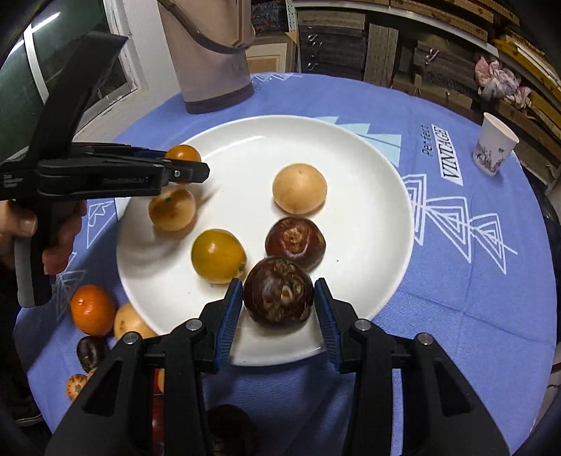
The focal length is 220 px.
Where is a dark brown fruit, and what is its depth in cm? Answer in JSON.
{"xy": [277, 288], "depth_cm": 11.0}
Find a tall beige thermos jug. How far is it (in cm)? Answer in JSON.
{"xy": [207, 73], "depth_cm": 30.3}
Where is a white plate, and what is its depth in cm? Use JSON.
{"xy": [365, 219], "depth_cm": 17.2}
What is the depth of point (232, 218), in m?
0.191
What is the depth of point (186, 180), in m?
0.161
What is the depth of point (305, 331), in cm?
11.7
